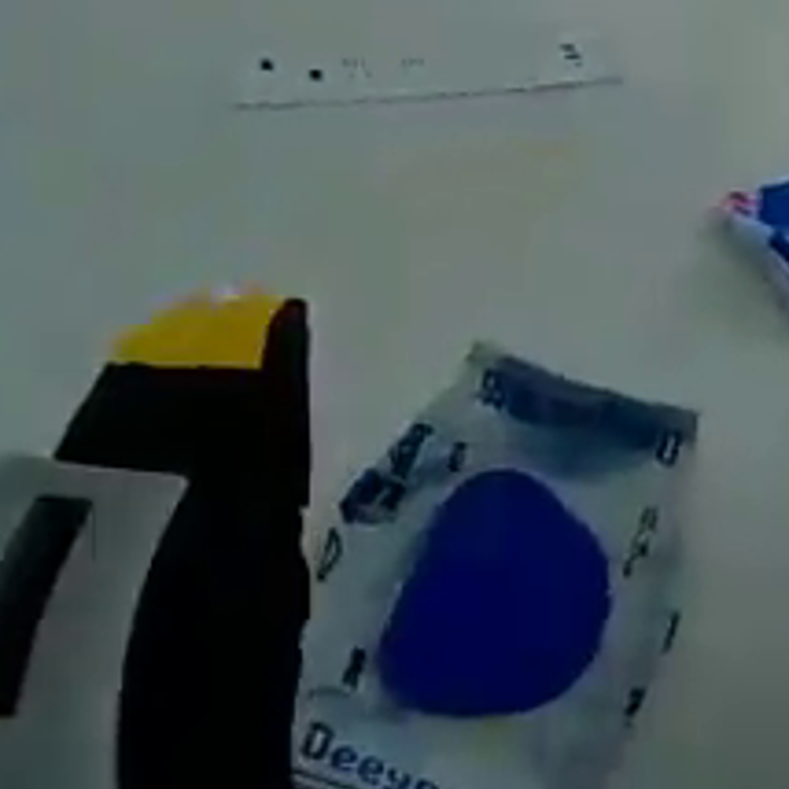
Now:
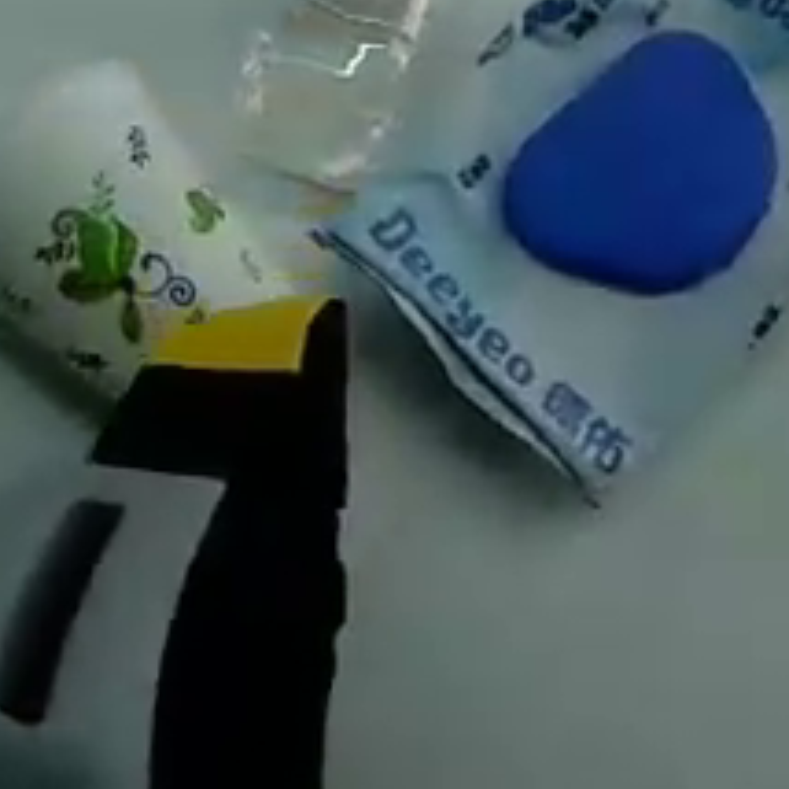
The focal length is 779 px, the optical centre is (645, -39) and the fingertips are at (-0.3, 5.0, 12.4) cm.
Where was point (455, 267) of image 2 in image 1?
[374, 746]
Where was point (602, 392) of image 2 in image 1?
out of view
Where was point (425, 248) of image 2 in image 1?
[346, 744]
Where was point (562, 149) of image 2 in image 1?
[419, 622]
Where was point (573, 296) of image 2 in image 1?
[473, 730]
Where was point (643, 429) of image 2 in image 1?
out of view
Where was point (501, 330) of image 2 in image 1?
[427, 778]
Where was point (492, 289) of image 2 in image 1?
[408, 750]
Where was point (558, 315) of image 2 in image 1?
[467, 748]
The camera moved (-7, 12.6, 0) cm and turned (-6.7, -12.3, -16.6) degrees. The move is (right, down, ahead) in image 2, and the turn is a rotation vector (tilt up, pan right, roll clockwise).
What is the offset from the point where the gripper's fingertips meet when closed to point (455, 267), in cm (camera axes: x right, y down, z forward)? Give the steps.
In image 1: (374, 746)
Lens distortion: too large to triangulate
Estimated depth ≈ 19.1 cm
Right of the camera ≈ -5.1 cm
Down from the camera ≈ 8.1 cm
From the fingertips = (right, down, depth) - fingertips = (-5.1, 8.1, 19.1) - (-0.3, 5.0, 12.4) = (-4.8, 3.1, 6.7) cm
Between the fingers? no
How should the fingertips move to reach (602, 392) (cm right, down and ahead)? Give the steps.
In image 1: out of view, so can't triangulate
Estimated depth ≈ 18.7 cm
Right of the camera ≈ -1.2 cm
Down from the camera ≈ 11.6 cm
From the fingertips = (right, down, depth) - fingertips = (-1.2, 11.6, 18.7) - (-0.3, 5.0, 12.4) = (-0.9, 6.6, 6.3) cm
Between the fingers? no
